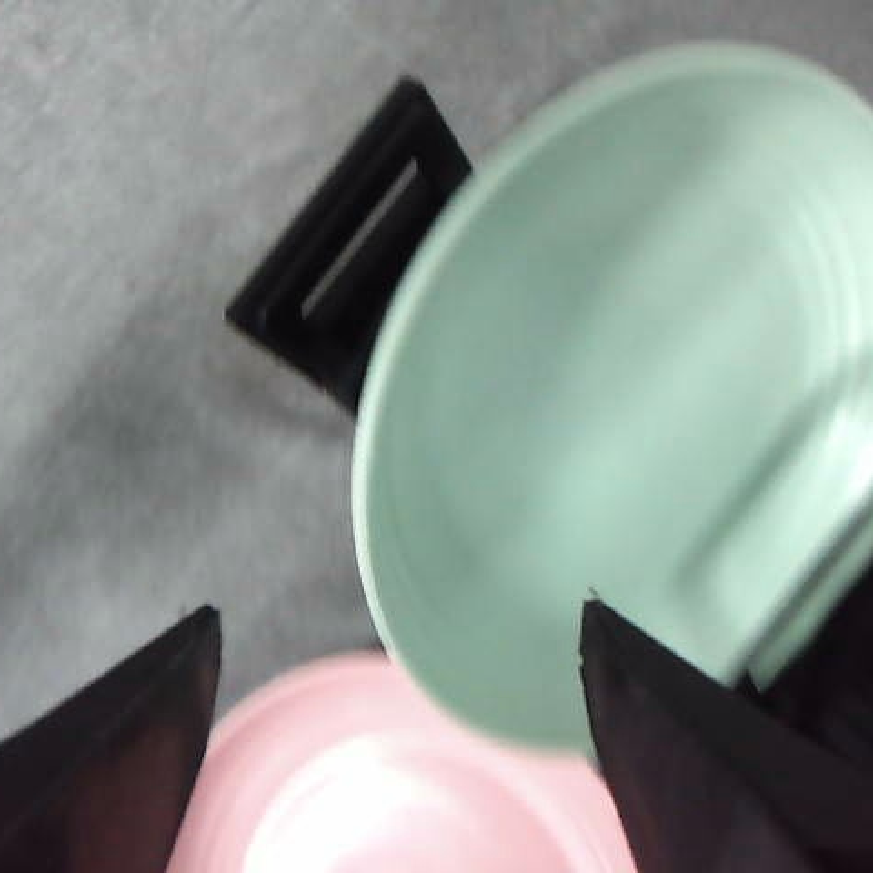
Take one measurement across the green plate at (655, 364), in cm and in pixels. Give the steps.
Actual size ~ 19.4 cm
Edge pixels: (448, 706), (851, 90)
Size in pixels = sqrt((851 - 448)**2 + (706 - 90)**2) = 736 px
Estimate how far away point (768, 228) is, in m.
0.24
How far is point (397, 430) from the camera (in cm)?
20.4
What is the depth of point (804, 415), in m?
0.27
